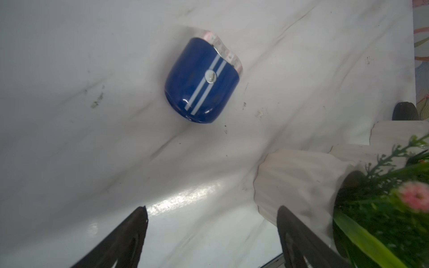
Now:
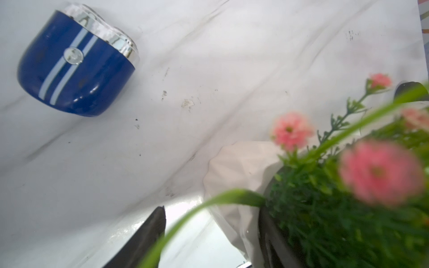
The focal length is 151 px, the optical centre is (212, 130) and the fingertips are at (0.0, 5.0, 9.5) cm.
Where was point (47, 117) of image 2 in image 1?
[167, 122]
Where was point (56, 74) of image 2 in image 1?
[199, 91]
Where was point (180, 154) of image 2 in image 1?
[253, 156]
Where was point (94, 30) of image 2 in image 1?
[223, 55]
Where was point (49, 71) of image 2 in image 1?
[195, 89]
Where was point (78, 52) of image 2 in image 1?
[213, 73]
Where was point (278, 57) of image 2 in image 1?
[320, 77]
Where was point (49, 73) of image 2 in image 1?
[195, 90]
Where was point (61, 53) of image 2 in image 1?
[203, 74]
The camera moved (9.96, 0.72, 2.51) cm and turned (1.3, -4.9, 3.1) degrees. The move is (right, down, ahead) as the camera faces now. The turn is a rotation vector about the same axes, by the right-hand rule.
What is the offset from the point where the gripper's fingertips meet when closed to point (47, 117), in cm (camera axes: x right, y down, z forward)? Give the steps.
In image 1: (167, 122)
Lens distortion: small
With the camera's turn undone = (167, 122) rotated by (-1.3, 4.9, -3.1) degrees = (181, 128)
Disparity in x = 181 − 47 = 134 px
Pixels from centre = 181 − 212 = -31 px
Depth = (focal length × move right − pixels from centre × move ahead) / disparity = (151 × 9.96 − (-31) × 2.51) / 134 = (1503.96 − (-77.81)) / 134 = 1581.77 / 134 = 11.8 cm
Right of the camera = (x − centre x) × depth / focal length = (47 − 212) × 11.8 / 151 = -12.9 cm
Down from the camera = (y − centre y) × depth / focal length = (117 − 130) × 11.8 / 151 = -1.0 cm
From the fingertips = (right, down, depth) − fingertips = (-12.9, -1.0, 11.8) − (0.0, 5.0, 9.5) = (-12.9, -6.0, 2.3) cm
Between the fingers? no
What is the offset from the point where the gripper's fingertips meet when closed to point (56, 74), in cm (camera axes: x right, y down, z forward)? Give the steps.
In image 1: (199, 91)
Lens distortion: small
With the camera's turn undone = (199, 91) rotated by (-1.3, 4.9, -3.1) degrees = (210, 95)
Disparity in x = 210 − 56 = 154 px
Pixels from centre = 210 − 212 = -2 px
Depth = (focal length × move right − pixels from centre × move ahead) / disparity = (151 × 9.96 − (-2) × 2.51) / 154 = (1503.96 − (-5.02)) / 154 = 1508.98 / 154 = 9.8 cm
Right of the camera ≈ -10.2 cm
Down from the camera ≈ -3.4 cm
From the fingertips = (right, down, depth) − fingertips = (-10.2, -3.4, 9.8) − (0.0, 5.0, 9.5) = (-10.2, -8.4, 0.3) cm
Between the fingers? no
